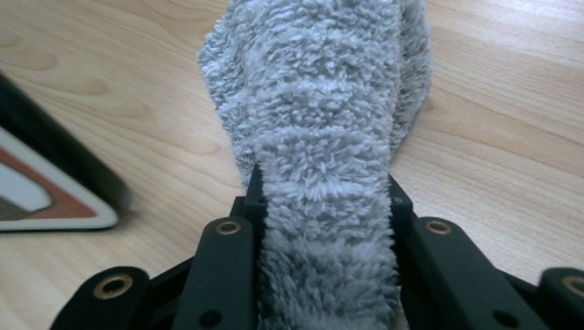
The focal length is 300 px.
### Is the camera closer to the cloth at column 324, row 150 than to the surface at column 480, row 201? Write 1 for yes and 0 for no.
1

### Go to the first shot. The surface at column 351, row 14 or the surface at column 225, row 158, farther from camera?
the surface at column 225, row 158

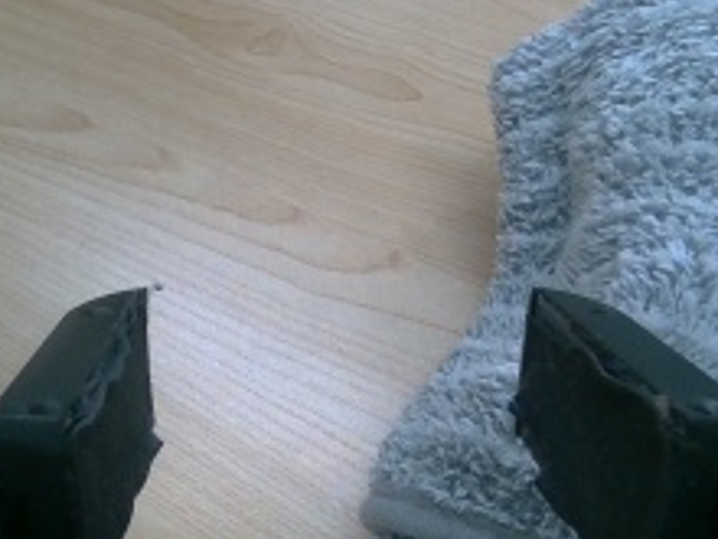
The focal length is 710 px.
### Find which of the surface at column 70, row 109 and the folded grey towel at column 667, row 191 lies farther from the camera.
the surface at column 70, row 109

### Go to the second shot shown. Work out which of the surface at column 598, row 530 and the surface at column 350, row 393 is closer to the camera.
the surface at column 598, row 530

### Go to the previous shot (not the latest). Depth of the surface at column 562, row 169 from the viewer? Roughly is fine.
11 centimetres

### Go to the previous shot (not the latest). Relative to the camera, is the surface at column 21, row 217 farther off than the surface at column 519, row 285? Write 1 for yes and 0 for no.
1

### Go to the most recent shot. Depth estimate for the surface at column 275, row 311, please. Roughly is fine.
20 centimetres

